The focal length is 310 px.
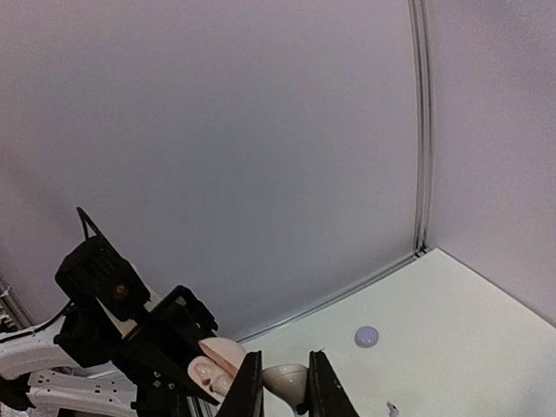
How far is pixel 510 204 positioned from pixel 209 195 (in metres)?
0.631

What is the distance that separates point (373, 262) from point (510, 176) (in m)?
0.429

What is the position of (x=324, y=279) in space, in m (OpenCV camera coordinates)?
(0.117, 0.177, 0.748)

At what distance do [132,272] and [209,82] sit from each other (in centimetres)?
37.4

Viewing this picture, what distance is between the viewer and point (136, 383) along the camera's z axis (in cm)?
22.6

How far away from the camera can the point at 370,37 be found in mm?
551

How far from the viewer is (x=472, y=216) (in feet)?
2.101

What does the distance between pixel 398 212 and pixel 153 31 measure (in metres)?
0.703

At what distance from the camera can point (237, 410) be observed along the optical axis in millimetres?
61

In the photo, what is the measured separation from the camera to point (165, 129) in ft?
1.562

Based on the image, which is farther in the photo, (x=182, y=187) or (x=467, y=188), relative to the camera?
(x=467, y=188)

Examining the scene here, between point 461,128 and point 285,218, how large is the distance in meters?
0.455

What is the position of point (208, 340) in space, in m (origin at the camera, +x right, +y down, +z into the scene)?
(-0.049, 0.092, 0.196)

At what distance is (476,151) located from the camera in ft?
1.892

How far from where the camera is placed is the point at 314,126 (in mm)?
583

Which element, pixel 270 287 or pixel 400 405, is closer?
pixel 400 405

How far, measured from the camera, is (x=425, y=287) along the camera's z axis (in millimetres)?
676

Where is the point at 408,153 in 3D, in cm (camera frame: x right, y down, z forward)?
(32.6, -13.9, 70.8)

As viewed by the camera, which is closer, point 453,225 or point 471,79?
point 471,79

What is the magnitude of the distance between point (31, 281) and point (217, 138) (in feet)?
1.553

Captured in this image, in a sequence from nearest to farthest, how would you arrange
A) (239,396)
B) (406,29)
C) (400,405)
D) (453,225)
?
(239,396), (400,405), (406,29), (453,225)

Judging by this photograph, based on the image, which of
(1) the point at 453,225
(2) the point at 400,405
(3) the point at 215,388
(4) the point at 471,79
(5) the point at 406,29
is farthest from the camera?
(1) the point at 453,225

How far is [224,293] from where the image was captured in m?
0.646
